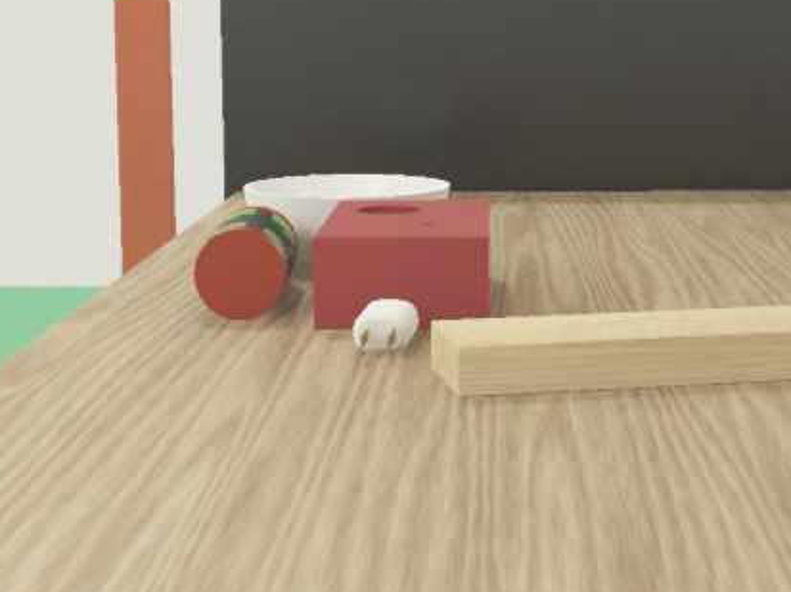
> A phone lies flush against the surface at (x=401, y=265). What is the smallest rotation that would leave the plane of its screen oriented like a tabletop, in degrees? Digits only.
90
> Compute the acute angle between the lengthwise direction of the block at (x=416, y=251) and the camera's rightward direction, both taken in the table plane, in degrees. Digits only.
87
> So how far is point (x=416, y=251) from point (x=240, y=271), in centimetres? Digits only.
9.8
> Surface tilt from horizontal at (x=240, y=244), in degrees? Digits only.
90
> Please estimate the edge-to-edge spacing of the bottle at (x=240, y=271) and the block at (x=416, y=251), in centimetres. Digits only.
1.7
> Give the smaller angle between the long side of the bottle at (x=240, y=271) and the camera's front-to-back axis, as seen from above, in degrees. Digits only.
1
